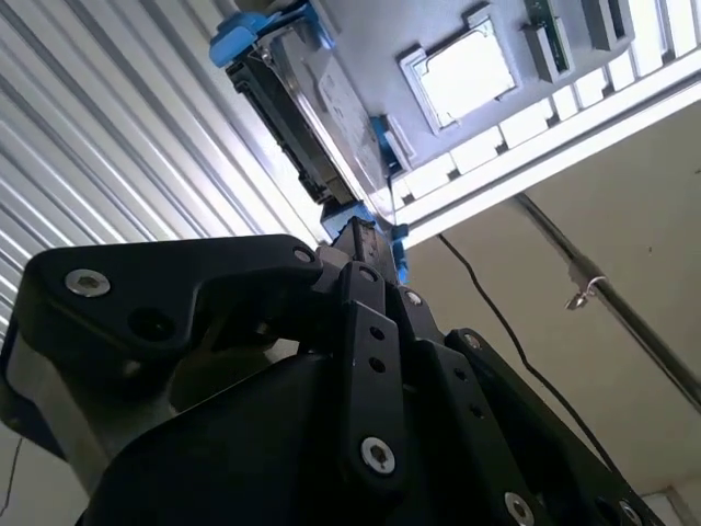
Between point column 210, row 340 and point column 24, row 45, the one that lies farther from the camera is point column 24, row 45.
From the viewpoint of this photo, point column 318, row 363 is eight centimetres away.
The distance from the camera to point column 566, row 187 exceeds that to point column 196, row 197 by eighty-five centimetres.
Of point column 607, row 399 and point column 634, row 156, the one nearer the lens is point column 634, row 156.
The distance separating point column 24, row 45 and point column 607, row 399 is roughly one hundred eighty-eight centimetres.
